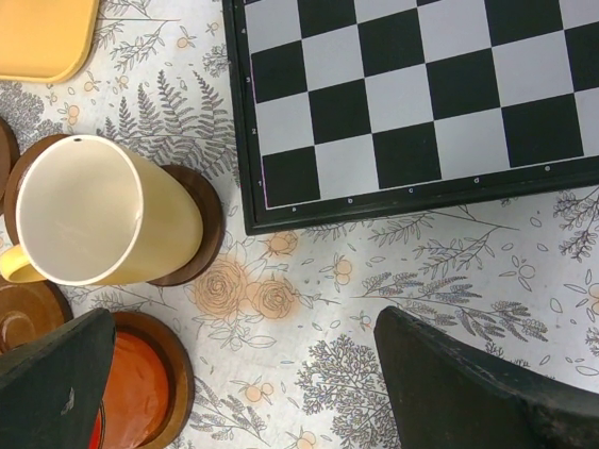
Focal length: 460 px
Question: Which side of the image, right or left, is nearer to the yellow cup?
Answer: left

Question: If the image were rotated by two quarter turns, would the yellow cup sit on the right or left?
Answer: right

